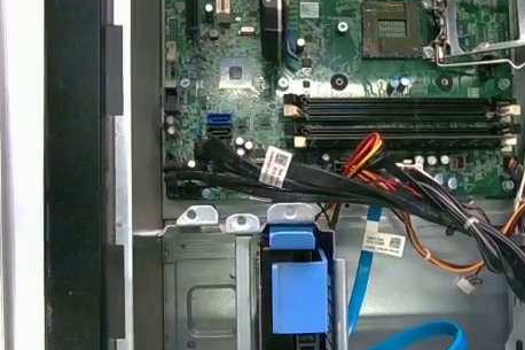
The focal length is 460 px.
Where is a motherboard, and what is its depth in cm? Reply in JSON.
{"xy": [312, 38], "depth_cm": 31.6}
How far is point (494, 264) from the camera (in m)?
0.250
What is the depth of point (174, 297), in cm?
31.8
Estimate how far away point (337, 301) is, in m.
0.180
